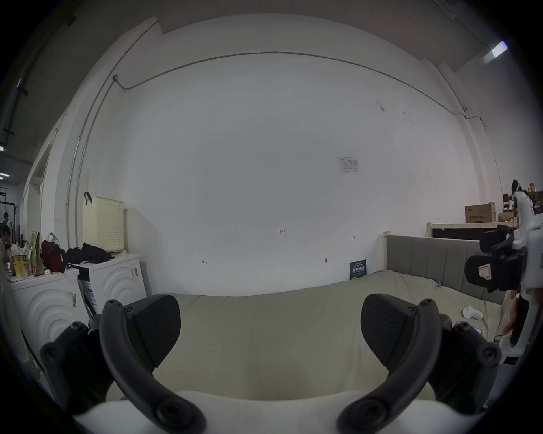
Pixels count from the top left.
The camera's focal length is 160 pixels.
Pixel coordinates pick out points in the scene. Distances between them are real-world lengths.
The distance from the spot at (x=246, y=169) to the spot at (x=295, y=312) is 1.066 m.
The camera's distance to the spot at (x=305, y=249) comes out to 1.224 m.
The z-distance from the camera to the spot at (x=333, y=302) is 0.842 m.
